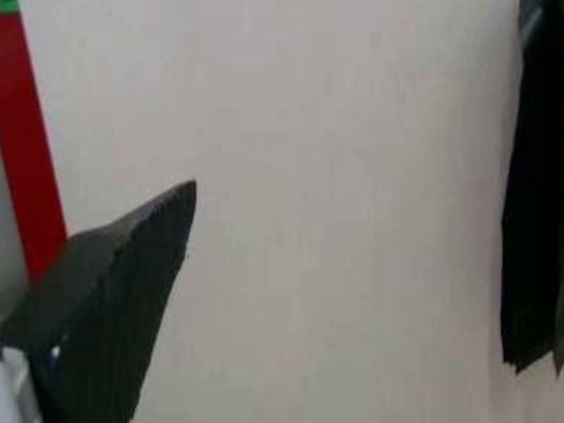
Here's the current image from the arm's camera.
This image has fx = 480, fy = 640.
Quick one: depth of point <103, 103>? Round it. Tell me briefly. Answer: Roughly 50 centimeters from the viewpoint.
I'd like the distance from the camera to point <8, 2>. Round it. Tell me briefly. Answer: About 64 centimeters.
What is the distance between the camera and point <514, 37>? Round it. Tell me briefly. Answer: Roughly 42 centimeters.
